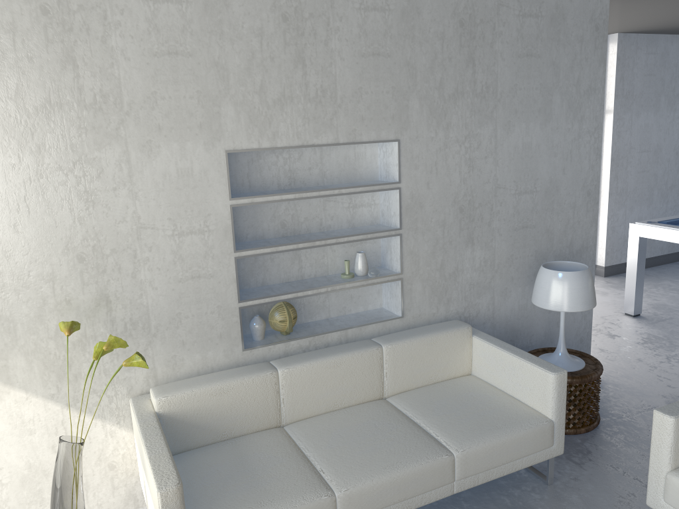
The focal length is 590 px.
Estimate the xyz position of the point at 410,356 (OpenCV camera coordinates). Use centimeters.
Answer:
(37, 54, 308)

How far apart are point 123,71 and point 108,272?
33.9 inches

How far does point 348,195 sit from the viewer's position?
3.26m

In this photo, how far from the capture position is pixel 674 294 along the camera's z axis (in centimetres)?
567

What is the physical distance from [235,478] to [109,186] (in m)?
1.33

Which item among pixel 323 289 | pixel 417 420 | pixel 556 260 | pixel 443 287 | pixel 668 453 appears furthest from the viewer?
pixel 556 260

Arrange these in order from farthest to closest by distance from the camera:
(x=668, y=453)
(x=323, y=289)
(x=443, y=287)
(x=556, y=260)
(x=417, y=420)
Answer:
(x=556, y=260), (x=443, y=287), (x=323, y=289), (x=417, y=420), (x=668, y=453)

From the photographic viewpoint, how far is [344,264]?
10.9 ft

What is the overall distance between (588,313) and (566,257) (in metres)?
0.48

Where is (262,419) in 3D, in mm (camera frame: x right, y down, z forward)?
(-364, 777, 2772)

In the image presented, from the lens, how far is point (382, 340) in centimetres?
306

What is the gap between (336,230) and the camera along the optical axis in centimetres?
323

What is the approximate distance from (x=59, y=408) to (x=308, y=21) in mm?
2091

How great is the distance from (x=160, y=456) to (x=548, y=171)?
8.84 ft

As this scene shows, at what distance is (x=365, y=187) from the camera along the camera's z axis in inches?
120

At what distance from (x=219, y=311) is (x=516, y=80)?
2091mm

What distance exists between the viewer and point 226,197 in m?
2.75

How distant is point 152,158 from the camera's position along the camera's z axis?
8.44ft

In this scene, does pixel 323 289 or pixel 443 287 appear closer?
pixel 323 289

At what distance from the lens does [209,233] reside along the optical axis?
274 centimetres

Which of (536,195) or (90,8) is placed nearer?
(90,8)

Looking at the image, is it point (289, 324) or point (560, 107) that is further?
point (560, 107)

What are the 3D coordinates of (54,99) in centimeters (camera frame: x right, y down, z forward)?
(-115, -63, 237)
